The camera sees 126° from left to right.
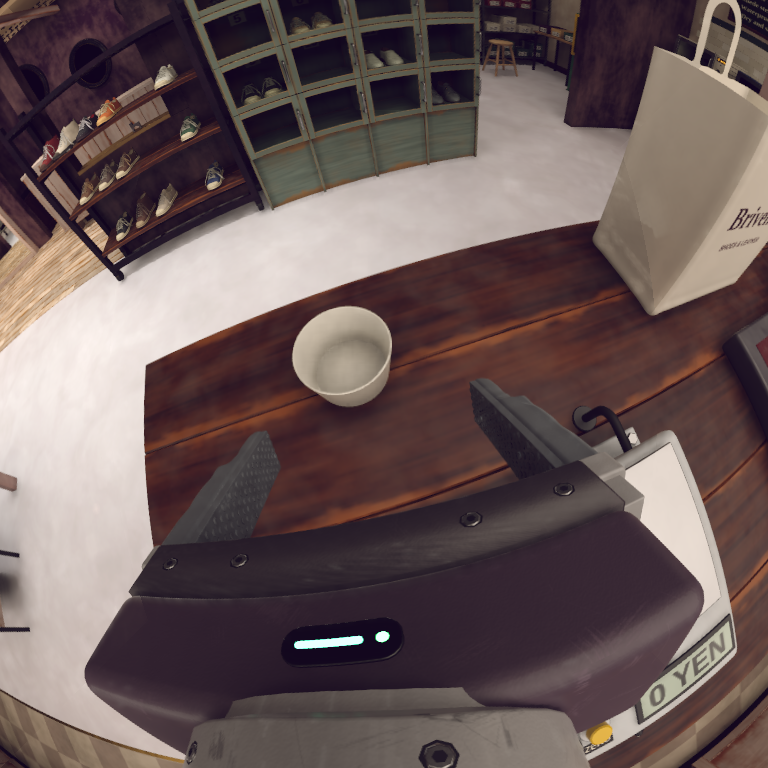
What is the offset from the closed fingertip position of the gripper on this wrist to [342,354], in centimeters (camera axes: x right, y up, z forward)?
(-3.8, 5.5, 19.2)

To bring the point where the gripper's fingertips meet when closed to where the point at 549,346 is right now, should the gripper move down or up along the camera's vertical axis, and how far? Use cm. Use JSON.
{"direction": "up", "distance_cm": 6.4}

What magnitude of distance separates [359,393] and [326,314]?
9.2 centimetres

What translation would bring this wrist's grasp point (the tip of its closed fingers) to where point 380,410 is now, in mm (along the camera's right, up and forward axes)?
(3, -3, 162)

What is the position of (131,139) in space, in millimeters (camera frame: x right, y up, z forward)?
(-1563, 1514, 1379)

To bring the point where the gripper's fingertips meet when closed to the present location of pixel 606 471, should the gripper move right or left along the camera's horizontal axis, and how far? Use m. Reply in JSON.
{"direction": "right", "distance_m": 0.065}

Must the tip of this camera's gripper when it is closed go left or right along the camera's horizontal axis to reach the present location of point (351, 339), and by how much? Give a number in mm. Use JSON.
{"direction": "left", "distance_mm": 29}

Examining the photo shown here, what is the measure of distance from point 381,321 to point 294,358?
90 millimetres

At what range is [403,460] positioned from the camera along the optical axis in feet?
1.059

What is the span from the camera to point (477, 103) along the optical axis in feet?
5.209

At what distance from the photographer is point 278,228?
1.857 m

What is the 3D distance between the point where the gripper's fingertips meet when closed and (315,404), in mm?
185

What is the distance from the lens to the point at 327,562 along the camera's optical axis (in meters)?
0.061

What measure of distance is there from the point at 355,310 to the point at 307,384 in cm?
9.0

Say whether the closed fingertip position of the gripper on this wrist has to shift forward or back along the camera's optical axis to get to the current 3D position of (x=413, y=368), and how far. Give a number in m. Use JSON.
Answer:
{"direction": "forward", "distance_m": 0.177}

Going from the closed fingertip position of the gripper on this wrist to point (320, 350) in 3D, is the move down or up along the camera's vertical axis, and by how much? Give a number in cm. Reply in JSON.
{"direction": "up", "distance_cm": 5.9}

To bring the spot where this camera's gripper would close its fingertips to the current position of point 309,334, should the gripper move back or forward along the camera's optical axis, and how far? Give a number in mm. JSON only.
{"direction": "forward", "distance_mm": 163}

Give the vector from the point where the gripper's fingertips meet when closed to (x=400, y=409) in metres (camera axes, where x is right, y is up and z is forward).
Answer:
(0.023, -0.002, 0.160)

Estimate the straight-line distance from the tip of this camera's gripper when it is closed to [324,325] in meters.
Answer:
0.198

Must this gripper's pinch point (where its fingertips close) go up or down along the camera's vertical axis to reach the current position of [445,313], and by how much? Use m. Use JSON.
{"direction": "up", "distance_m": 0.103}
